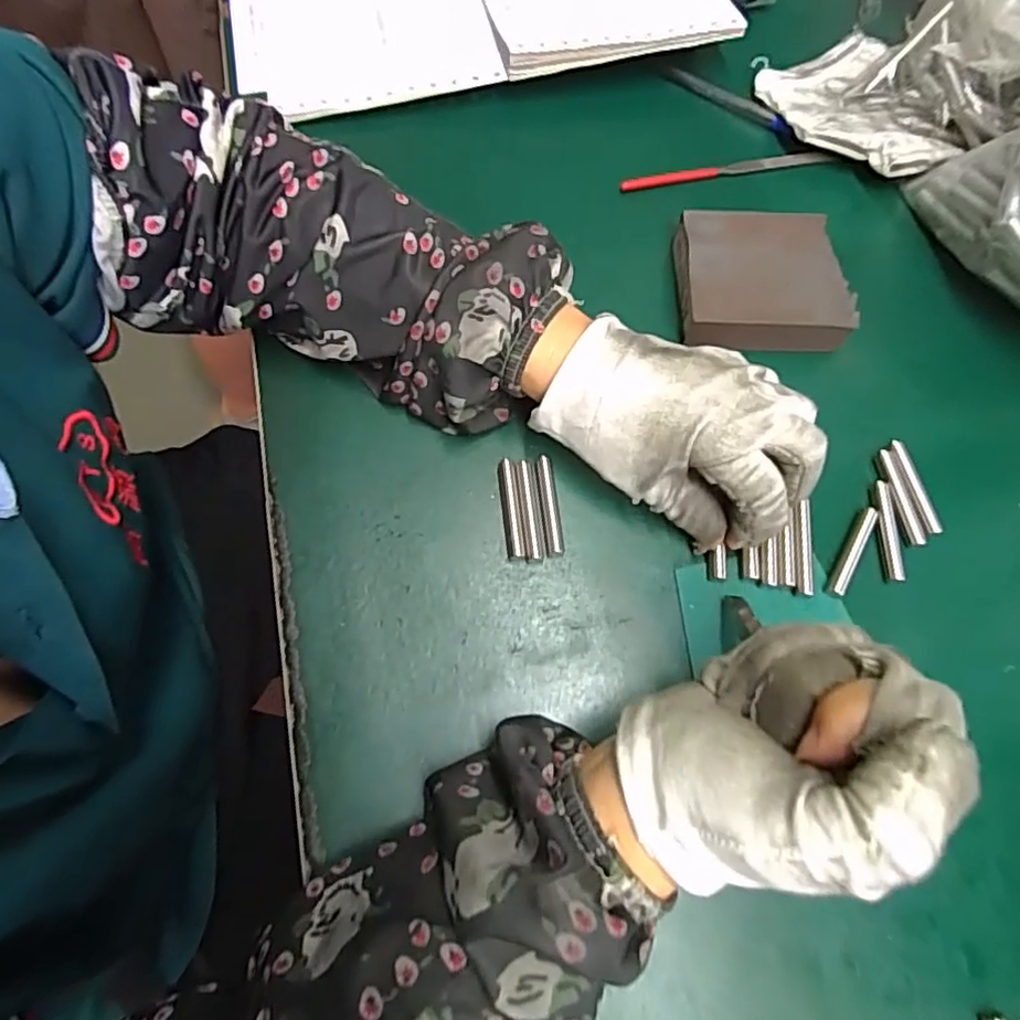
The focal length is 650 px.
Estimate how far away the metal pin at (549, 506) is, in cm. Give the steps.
Endpoints: (543, 455), (556, 556)
True span ≈ 4.7 cm
Span in pixels = √((556 - 543)² + (556 - 455)²) = 102 px
Distance = focal length × true span / span in pixels = 650 × 4.7 / 102 = 30.0 cm
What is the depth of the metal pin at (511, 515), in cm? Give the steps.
Endpoints: (504, 458), (516, 560)
True span ≈ 4.7 cm
Span in pixels = √((516 - 504)² + (560 - 458)²) = 103 px
Distance = focal length × true span / span in pixels = 650 × 4.7 / 103 = 29.7 cm
